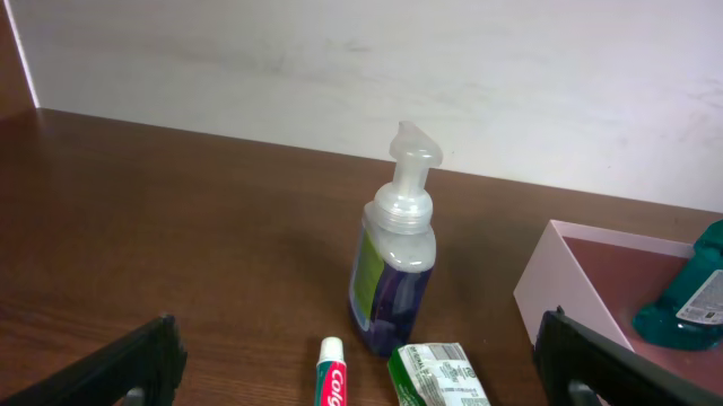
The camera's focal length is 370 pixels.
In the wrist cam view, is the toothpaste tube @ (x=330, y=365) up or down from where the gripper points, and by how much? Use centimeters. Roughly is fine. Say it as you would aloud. Fourteen centimetres down
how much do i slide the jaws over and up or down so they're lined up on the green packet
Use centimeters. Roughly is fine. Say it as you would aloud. Five centimetres to the right, fourteen centimetres down
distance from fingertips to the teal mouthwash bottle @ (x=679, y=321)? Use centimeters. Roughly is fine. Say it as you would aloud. Thirty-seven centimetres
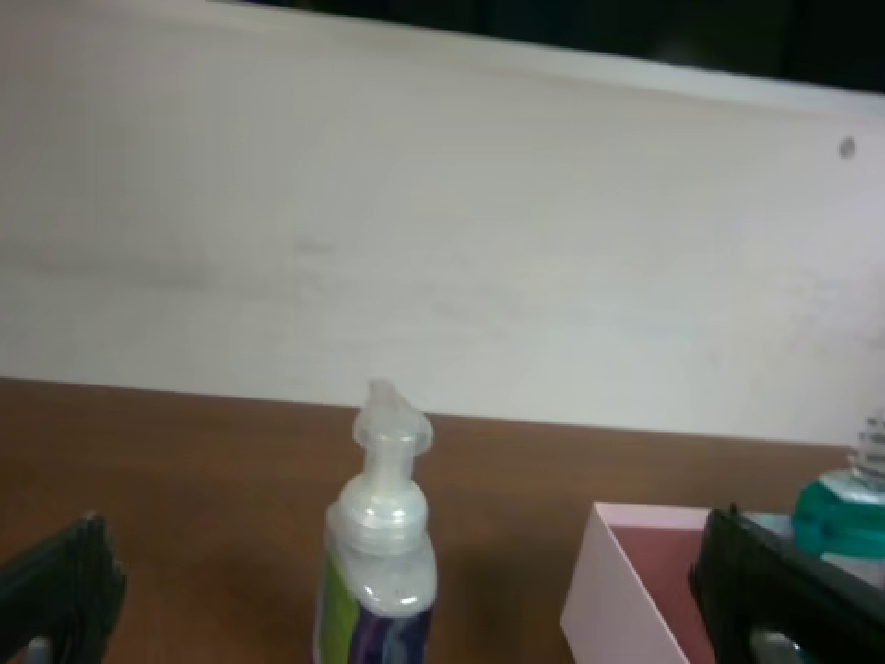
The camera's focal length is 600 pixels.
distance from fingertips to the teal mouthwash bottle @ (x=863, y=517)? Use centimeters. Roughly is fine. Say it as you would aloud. Thirty-four centimetres
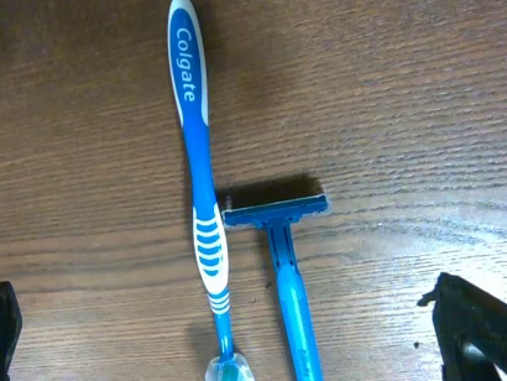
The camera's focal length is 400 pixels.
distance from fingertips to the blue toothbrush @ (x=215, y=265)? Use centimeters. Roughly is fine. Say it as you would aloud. Seven centimetres
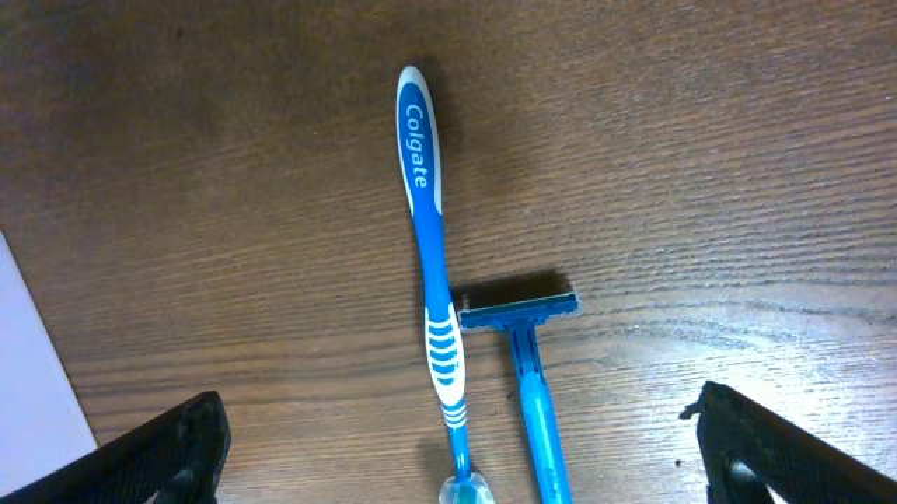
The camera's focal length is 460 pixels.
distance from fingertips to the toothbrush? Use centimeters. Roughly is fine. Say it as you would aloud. Seven centimetres
